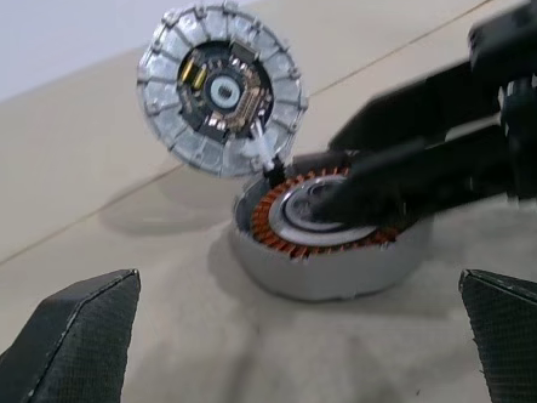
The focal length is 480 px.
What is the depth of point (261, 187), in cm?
24.3
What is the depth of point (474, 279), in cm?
9.9
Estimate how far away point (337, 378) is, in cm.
18.7
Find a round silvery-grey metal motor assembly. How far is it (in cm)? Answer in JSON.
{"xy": [220, 89], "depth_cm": 20.6}
